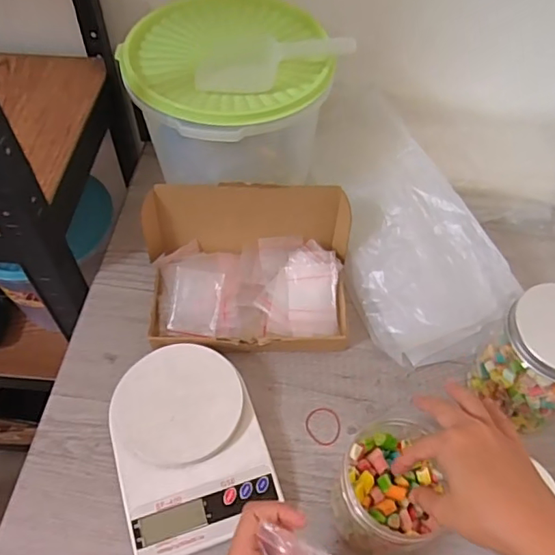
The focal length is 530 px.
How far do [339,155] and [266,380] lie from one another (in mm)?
299

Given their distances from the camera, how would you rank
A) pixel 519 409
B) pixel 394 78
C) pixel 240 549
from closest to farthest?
pixel 240 549
pixel 519 409
pixel 394 78

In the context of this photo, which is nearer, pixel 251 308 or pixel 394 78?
pixel 251 308

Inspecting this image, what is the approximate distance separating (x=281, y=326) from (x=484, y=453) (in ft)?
0.850

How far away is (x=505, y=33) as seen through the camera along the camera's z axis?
70.9cm

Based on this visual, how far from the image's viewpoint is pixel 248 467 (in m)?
0.467

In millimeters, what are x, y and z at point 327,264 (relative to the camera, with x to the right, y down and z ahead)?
(55, -14, 579)

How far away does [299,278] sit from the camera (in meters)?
0.574

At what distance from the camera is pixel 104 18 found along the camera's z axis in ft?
2.157

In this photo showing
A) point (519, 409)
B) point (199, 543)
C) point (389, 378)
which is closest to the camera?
point (199, 543)

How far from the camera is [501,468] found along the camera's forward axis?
1.089 feet

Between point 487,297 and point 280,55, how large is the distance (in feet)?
1.037

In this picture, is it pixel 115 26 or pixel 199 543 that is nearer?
pixel 199 543

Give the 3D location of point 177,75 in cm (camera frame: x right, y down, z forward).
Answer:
(-9.7, -19.5, 51.0)

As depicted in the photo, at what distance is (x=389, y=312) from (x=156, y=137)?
0.319 m

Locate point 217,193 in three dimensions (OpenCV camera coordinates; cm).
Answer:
(-6.4, -8.8, 55.5)

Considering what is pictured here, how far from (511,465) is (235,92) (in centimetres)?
39.0

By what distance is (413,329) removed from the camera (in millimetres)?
556

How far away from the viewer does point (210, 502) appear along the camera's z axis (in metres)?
0.451

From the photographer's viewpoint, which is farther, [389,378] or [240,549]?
[389,378]

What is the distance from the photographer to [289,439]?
501 millimetres

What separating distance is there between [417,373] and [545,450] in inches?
5.29

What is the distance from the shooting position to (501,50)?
71.4 cm
